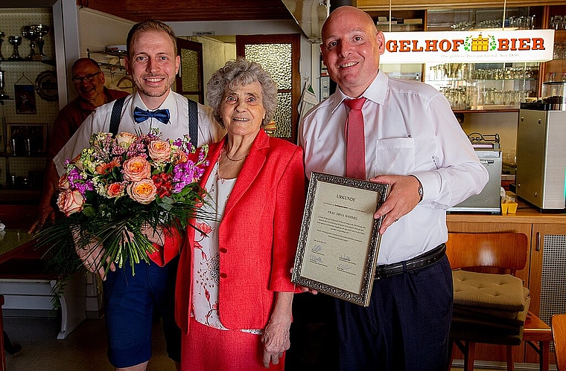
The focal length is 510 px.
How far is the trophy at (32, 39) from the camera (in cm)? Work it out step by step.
Opposite edges: (27, 25), (33, 59)
Real size ≈ 30.9 cm
Size in the image = √((33 - 27)² + (59 - 25)²) = 35 px
Depth = focal length × real size / size in the image = 510 × 30.9 / 35 = 450.3 cm
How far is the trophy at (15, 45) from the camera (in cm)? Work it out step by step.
Opposite edges: (15, 35), (15, 60)
Real size ≈ 23.2 cm
Size in the image = 60 - 35 = 25 px
Depth = focal length × real size / size in the image = 510 × 23.2 / 25 = 473.3 cm
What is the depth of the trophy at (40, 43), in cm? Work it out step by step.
Opposite edges: (40, 23), (40, 58)
Real size ≈ 30.8 cm
Size in the image = 58 - 23 = 35 px
Depth = focal length × real size / size in the image = 510 × 30.8 / 35 = 448.8 cm
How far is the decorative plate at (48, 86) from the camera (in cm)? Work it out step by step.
Opposite edges: (47, 70), (47, 101)
Real size ≈ 29.7 cm
Size in the image = 101 - 70 = 31 px
Depth = focal length × real size / size in the image = 510 × 29.7 / 31 = 488.6 cm
